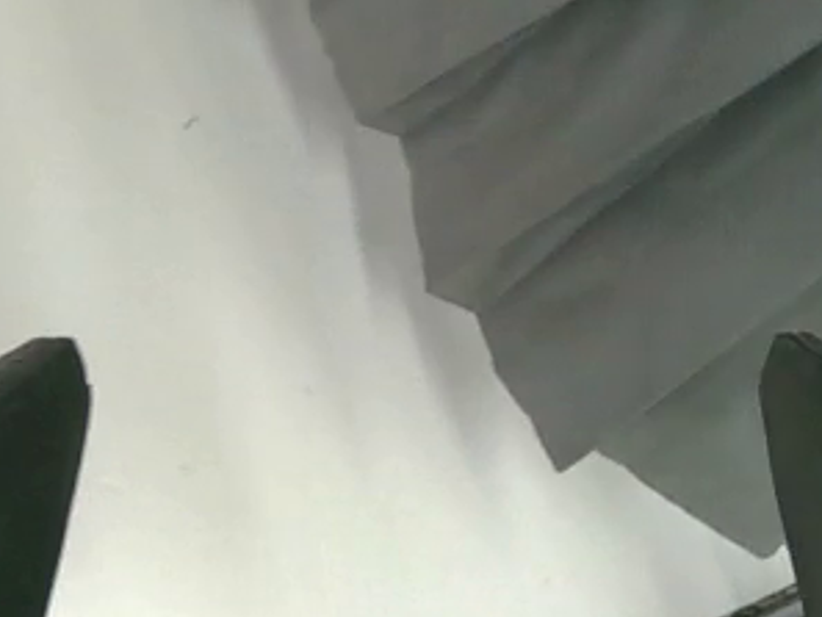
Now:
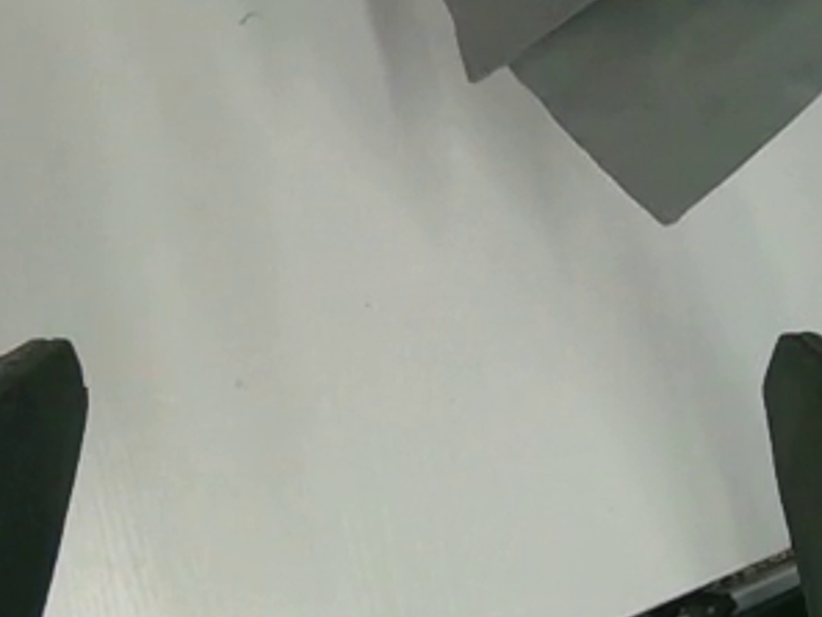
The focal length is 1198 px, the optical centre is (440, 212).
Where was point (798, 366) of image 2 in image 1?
on the gripper
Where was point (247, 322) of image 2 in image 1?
[191, 406]
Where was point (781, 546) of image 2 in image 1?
[710, 616]
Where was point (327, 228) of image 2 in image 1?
[267, 317]
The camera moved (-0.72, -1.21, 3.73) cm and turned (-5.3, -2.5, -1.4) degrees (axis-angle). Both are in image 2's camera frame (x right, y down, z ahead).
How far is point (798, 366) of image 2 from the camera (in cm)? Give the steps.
Same point in image 1: it moves with the camera, so can't triangulate
Depth by eye ≈ 13.7 cm
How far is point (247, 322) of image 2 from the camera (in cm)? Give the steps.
Same point in image 1: (191, 406)
Lens distortion: small
Corrected for the turn = (191, 406) rotated by (5.3, 2.5, 1.4) degrees = (244, 287)
Parallax in y = 287 − 322 = -35 px
Pixels from centre = 287 − 212 = 75 px
Depth = (focal length × move down − pixels from centre × move ahead) ÷ parallax = (1198 × (-1.21) − 75 × 3.73) ÷ (-35) = (-1449.58 − 279.75) ÷ (-35) = -1729.33 ÷ (-35) = 49.4 cm
